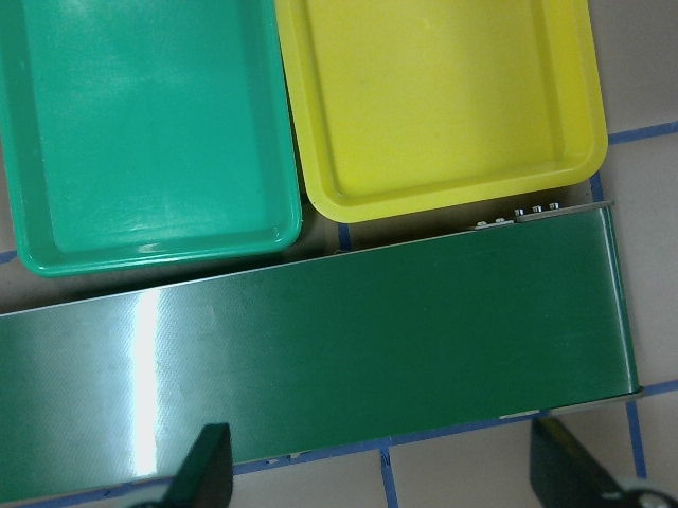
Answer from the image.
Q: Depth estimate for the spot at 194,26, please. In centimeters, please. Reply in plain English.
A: The spot at 194,26 lies at roughly 44.1 centimeters from the camera.
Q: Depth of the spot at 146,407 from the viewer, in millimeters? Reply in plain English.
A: The distance between the lens and the spot at 146,407 is 393 millimeters.
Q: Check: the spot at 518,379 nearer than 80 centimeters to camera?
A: yep
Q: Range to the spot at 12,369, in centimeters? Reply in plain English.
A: The distance between the lens and the spot at 12,369 is 38.8 centimeters.
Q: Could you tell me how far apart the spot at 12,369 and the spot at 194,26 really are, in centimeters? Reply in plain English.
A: The direct distance between the spot at 12,369 and the spot at 194,26 works out to 32.9 centimeters.
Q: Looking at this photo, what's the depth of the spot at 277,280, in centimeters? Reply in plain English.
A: From where the picture was taken, the spot at 277,280 is about 38.9 centimeters away.
